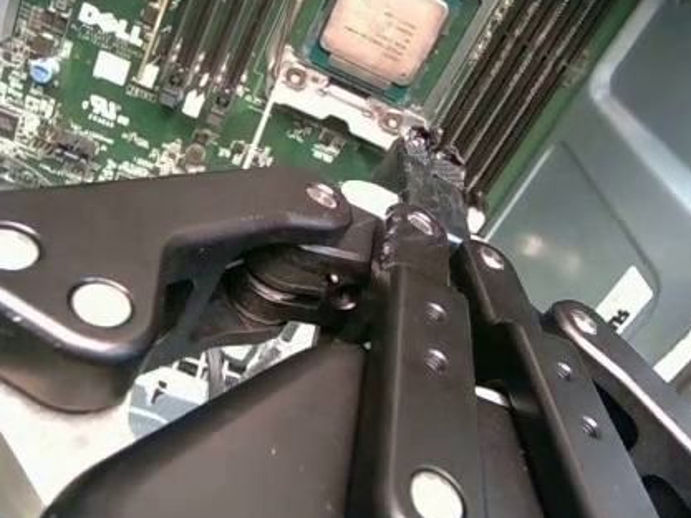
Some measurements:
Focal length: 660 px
Q: Give the depth of the surface at (686,379) relative to the camera.
A: 173 millimeters
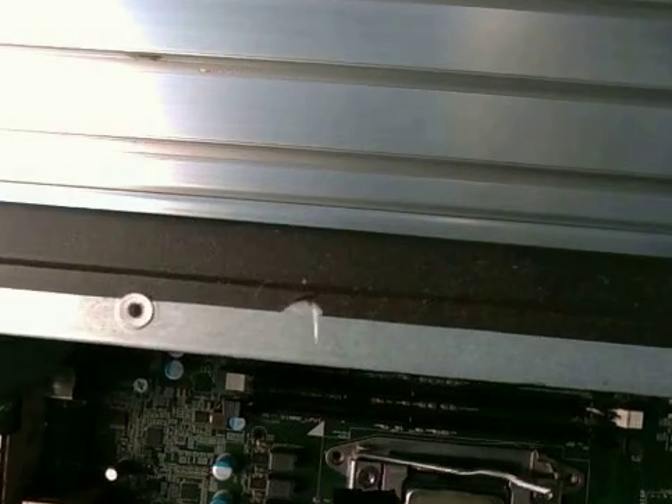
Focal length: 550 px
Q: Give the depth of the surface at (312,231) relative to the camera.
A: 74 millimeters
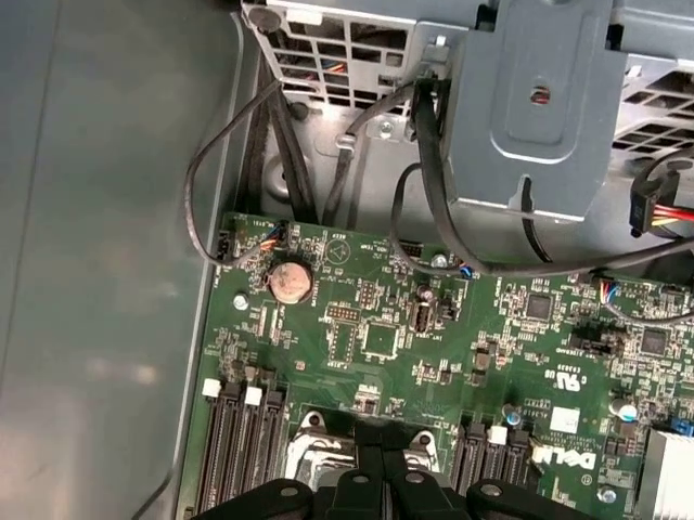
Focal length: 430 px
Q: Give the depth of the surface at (326,154) relative to the camera.
A: 232 millimeters
